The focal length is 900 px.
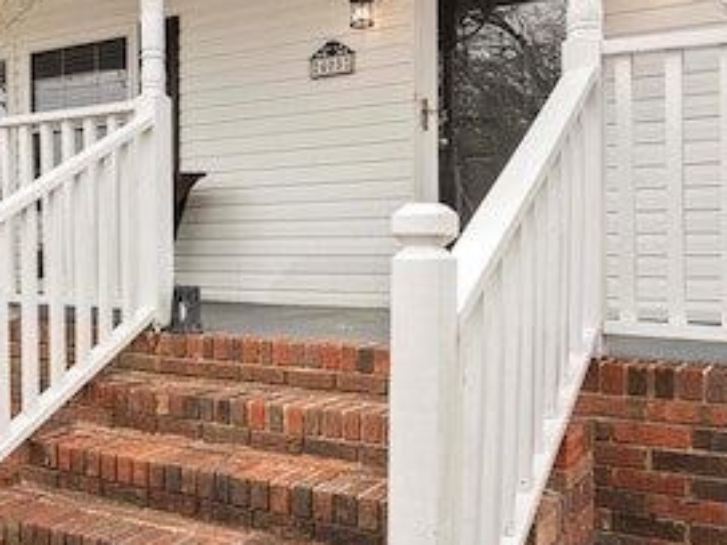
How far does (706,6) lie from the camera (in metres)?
4.60

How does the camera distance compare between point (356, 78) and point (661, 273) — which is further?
point (356, 78)

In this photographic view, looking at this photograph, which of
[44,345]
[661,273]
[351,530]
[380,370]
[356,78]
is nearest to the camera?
[351,530]

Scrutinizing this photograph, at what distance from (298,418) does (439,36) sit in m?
3.10

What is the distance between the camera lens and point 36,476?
297 cm

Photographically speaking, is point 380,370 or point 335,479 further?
point 380,370

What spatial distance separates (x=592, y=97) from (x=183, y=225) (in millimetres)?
3772

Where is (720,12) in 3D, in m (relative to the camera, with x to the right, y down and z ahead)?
(1.68, -1.26, 4.59)

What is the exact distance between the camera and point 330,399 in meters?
2.98

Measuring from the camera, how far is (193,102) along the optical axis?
6024 millimetres

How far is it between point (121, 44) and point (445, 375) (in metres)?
5.35

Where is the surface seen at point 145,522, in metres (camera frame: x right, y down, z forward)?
(-0.65, 0.75, 2.63)

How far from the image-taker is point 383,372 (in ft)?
9.96

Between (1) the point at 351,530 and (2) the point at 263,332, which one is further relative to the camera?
(2) the point at 263,332

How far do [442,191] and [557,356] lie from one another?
116 inches

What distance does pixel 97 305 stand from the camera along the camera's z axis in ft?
11.4

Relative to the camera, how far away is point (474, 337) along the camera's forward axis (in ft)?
5.98

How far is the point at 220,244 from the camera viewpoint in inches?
236

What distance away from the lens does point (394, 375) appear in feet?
5.45

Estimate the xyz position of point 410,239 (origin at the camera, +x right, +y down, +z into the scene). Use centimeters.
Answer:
(8, -6, 166)

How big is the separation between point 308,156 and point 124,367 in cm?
256

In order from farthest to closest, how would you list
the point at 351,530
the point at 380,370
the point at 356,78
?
the point at 356,78 → the point at 380,370 → the point at 351,530

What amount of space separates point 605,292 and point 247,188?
348 centimetres
